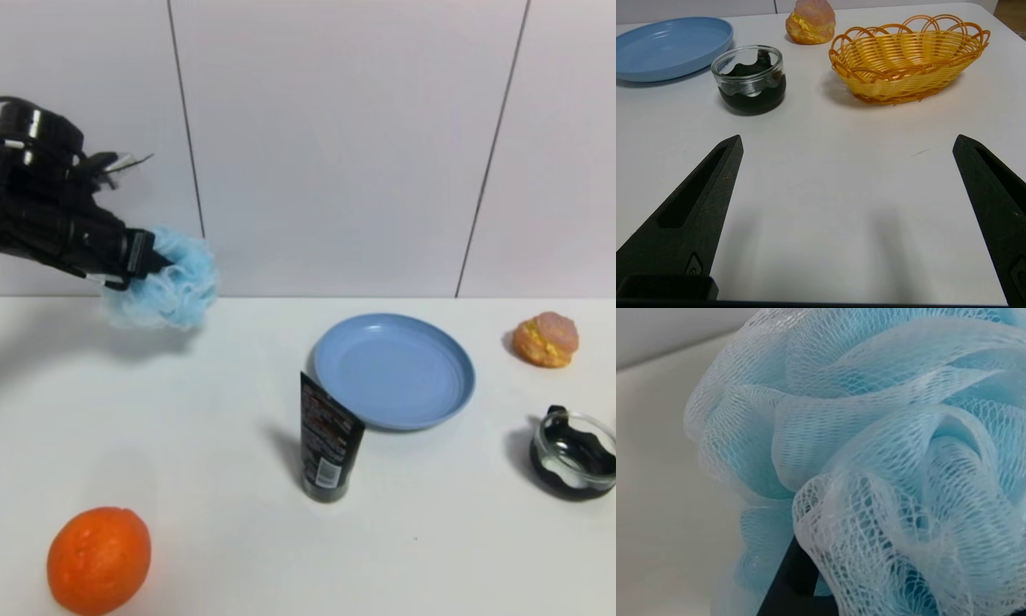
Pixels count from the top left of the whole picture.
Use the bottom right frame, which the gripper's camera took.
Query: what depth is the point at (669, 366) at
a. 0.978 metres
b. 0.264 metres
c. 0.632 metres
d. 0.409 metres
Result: b. 0.264 metres
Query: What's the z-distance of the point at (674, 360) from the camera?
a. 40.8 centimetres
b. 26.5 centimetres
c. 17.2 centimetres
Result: b. 26.5 centimetres
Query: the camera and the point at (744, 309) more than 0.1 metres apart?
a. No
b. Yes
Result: b. Yes
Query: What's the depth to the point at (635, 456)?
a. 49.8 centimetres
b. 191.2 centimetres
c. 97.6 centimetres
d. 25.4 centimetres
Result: d. 25.4 centimetres
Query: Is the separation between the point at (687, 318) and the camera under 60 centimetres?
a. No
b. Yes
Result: b. Yes
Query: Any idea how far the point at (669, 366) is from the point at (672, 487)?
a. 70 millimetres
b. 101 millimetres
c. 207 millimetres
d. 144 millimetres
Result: a. 70 millimetres
